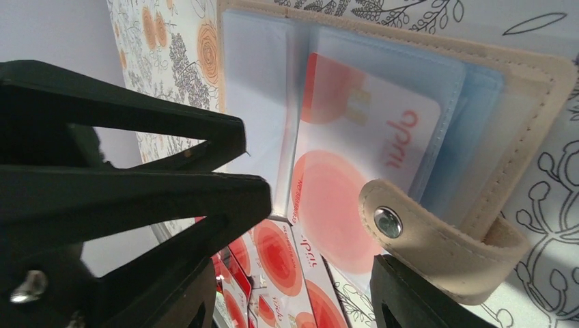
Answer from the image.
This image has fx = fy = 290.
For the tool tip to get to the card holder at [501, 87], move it 4.9cm right, 5.9cm up and 0.1cm forward.
